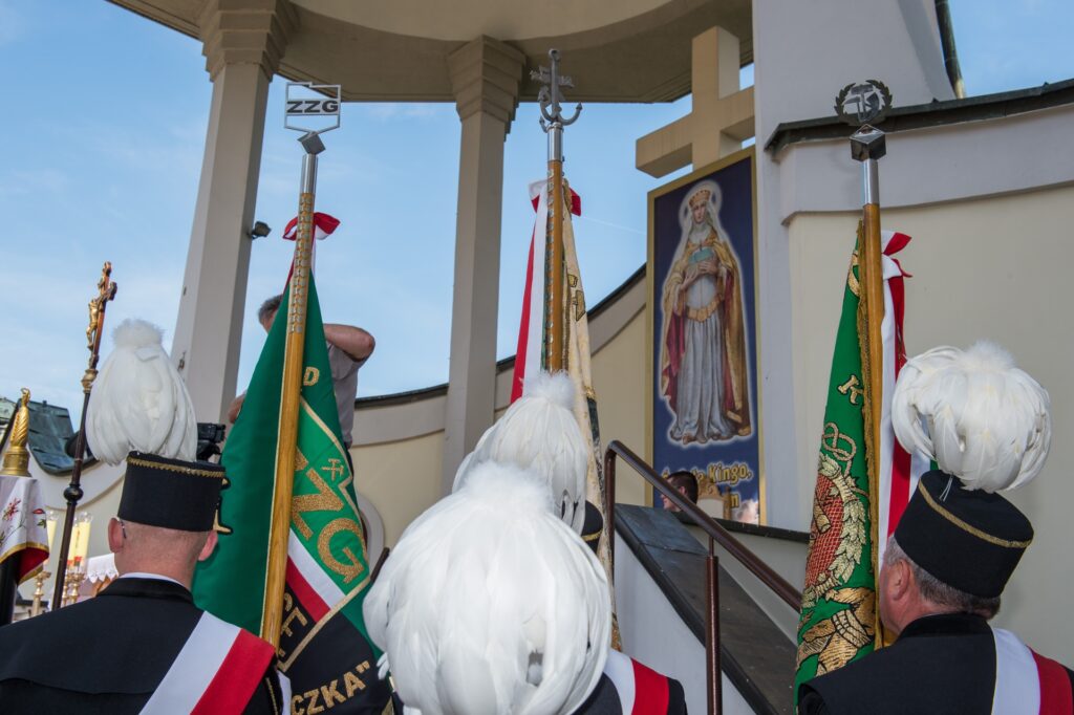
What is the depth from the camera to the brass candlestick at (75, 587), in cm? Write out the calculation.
Edges: (77, 569), (71, 604)
Physical span parallel to the image plane ≈ 22.9 cm
Span in the image = sqrt((77 - 71)^2 + (604 - 569)^2) = 36 px
Focal length ≈ 1050 px
Depth = focal length * physical span / span in the image = 1050 * 22.9 / 36 = 667.9 cm
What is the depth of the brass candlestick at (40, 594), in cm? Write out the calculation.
Edges: (43, 569), (38, 614)
Physical span parallel to the image plane ≈ 26.8 cm
Span in the image = sqrt((43 - 38)^2 + (614 - 569)^2) = 45 px
Depth = focal length * physical span / span in the image = 1050 * 26.8 / 45 = 625.3 cm
